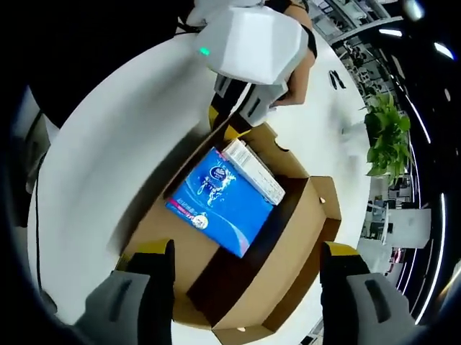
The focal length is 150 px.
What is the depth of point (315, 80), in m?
0.478
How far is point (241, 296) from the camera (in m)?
0.161
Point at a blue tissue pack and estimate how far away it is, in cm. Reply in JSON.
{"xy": [215, 199], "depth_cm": 18.6}
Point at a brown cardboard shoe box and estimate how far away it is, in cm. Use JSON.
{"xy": [240, 298], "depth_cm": 16.0}
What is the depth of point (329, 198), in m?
0.252
